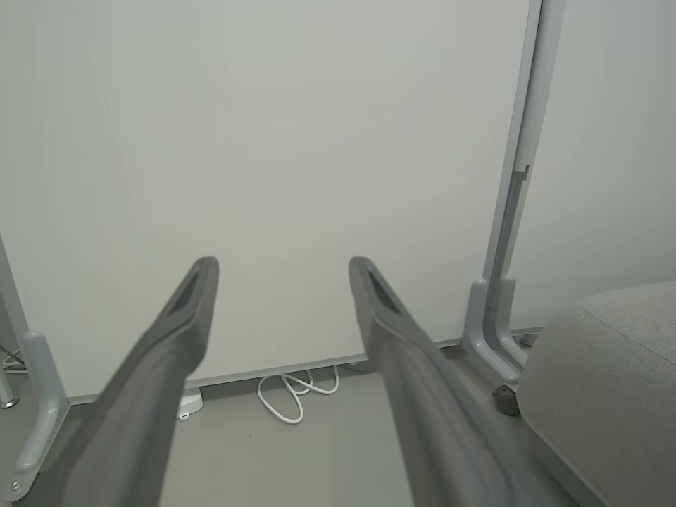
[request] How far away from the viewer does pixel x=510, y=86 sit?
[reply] 70.0cm
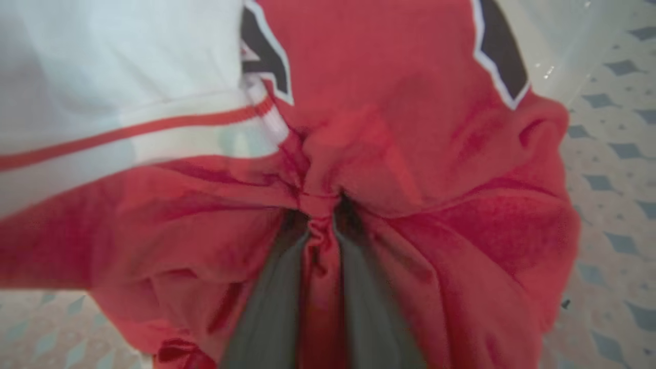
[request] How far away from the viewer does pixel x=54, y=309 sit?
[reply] 10.5cm
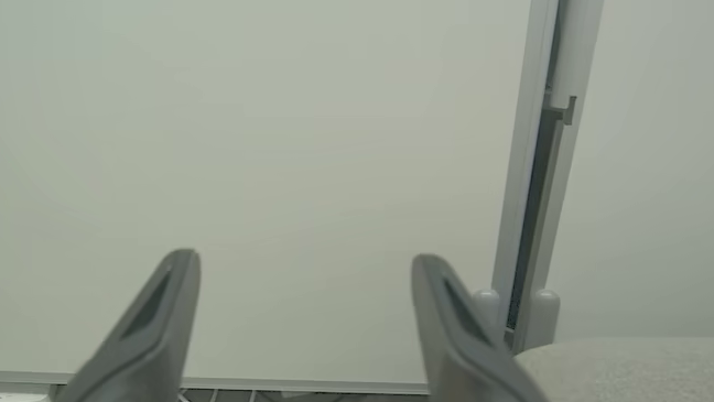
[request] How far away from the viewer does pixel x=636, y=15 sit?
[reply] 63.3cm
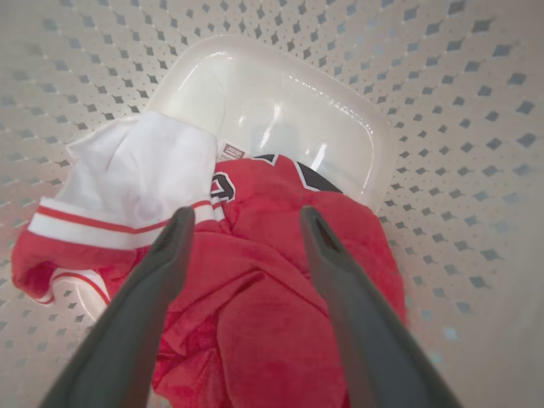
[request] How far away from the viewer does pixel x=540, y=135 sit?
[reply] 9.5cm
